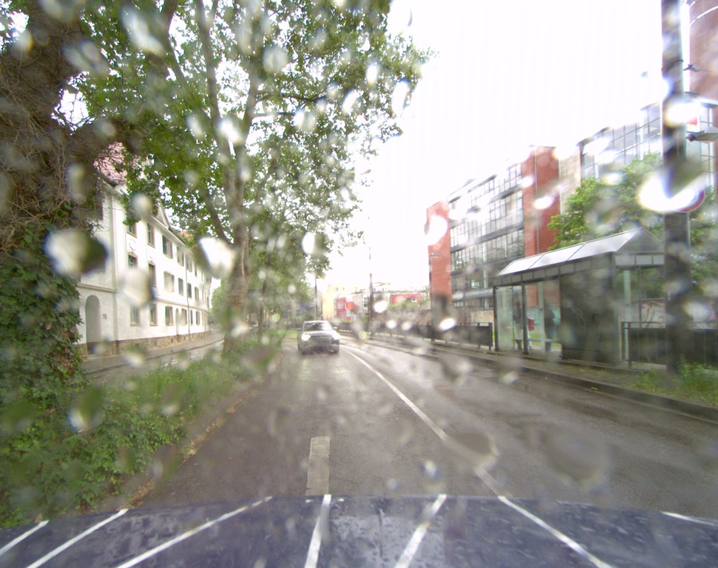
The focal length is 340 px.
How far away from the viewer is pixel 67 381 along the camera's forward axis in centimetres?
308

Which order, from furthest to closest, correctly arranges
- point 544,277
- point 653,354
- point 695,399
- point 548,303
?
point 548,303
point 544,277
point 653,354
point 695,399

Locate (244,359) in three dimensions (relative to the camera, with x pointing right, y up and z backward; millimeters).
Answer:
(-3001, -1942, -8361)

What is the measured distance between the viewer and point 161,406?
5.25 m

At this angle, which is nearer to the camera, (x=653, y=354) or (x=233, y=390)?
(x=233, y=390)

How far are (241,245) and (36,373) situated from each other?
26.3ft

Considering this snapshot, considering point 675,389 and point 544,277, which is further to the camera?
point 544,277

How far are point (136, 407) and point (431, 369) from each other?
8.27m

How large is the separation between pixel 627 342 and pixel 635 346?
16 centimetres

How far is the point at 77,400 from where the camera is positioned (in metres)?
3.17

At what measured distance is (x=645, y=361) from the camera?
7.46 meters

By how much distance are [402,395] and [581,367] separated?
15.9 feet

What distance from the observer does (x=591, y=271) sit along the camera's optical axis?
8.79 metres

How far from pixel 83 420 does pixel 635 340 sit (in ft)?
32.0

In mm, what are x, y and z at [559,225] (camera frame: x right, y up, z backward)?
(15778, 4490, -29716)

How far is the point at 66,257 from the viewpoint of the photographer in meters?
3.34

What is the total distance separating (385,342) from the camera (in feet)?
76.6

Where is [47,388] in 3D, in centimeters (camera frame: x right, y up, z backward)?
(-295, -97, -284)

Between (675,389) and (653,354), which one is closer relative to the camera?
(675,389)

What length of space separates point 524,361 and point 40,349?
11.1 metres

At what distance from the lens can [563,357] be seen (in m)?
9.25

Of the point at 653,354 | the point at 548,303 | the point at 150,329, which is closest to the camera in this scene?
the point at 653,354

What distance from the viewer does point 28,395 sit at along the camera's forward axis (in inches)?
105
